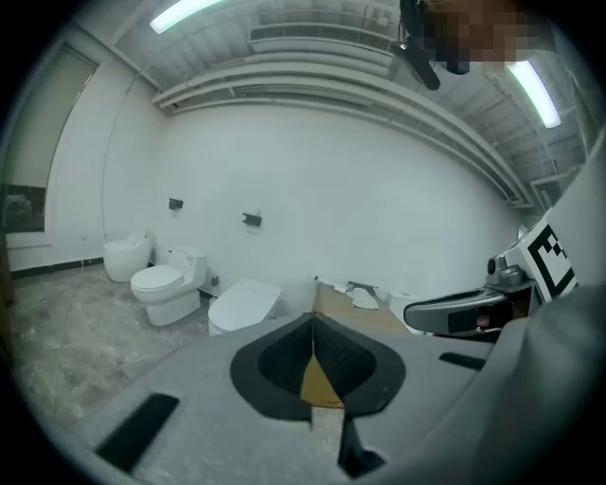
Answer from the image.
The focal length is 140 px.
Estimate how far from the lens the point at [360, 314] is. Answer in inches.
33.8 inches.

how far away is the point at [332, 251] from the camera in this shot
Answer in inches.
53.8 inches.

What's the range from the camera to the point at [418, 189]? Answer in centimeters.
127.0 centimeters.

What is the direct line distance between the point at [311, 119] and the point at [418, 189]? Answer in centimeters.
138.5 centimeters.

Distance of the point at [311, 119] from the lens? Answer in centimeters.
128.7 centimeters.

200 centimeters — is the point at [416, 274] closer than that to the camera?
Yep.

